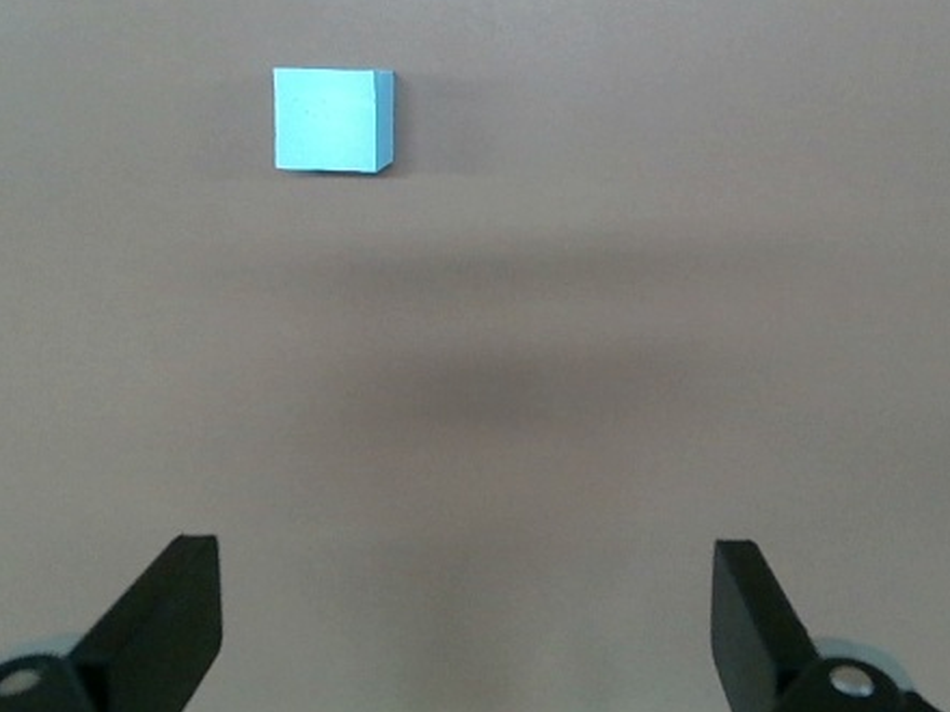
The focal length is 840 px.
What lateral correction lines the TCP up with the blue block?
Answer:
Laterally, the blue block lies away from the gripper tips by 0.103 metres to the left.
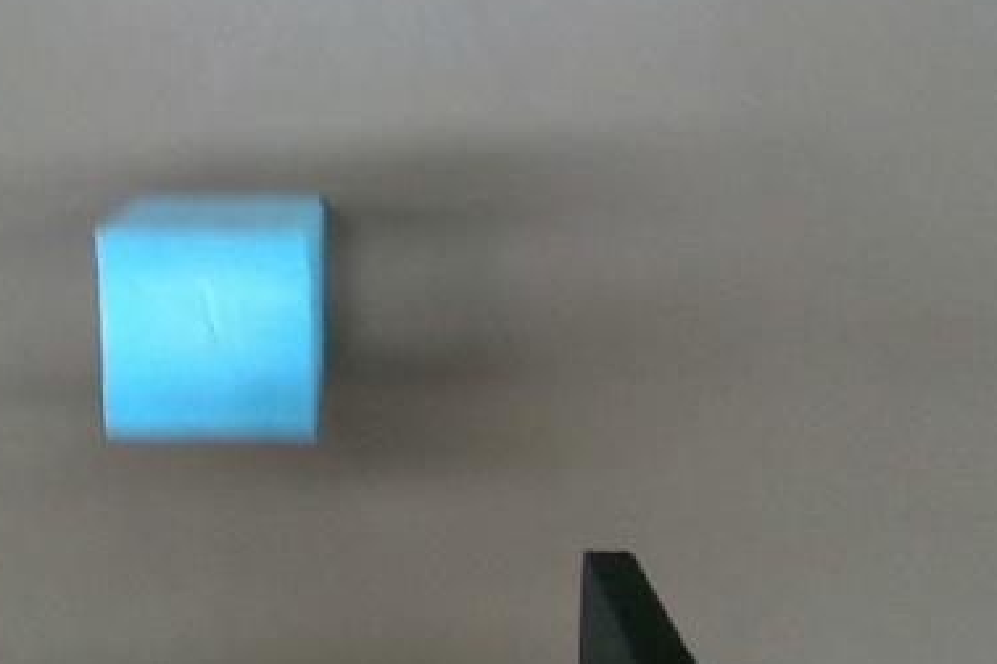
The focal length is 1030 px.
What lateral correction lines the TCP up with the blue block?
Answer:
Laterally, the blue block lies away from the gripper tips by 0.027 metres to the left.
